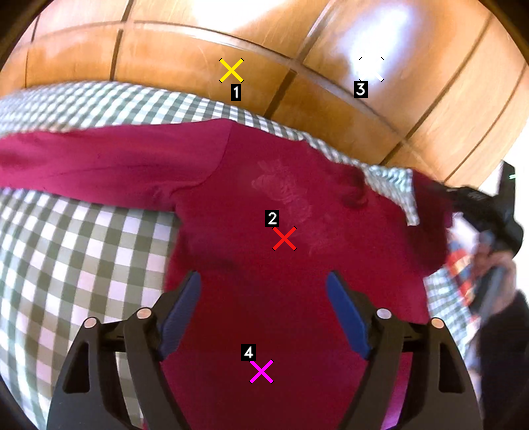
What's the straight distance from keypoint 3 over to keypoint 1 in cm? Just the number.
31.7
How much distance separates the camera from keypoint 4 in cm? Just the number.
11.0
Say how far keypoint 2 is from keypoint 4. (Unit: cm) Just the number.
11.6
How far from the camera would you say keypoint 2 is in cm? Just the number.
18.7
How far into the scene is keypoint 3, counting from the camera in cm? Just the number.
32.1
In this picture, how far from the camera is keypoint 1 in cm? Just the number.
33.4
